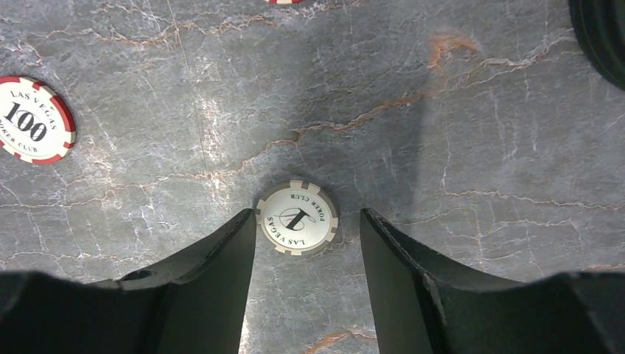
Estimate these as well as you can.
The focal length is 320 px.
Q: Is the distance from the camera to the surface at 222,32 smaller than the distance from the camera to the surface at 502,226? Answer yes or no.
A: yes
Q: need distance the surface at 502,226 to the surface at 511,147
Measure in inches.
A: ~1.5 inches
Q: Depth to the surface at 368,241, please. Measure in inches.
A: ~5.1 inches
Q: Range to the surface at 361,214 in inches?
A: ~5.8 inches
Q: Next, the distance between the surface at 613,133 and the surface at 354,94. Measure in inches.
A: ~4.3 inches
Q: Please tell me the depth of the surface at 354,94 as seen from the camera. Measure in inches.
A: ~5.2 inches
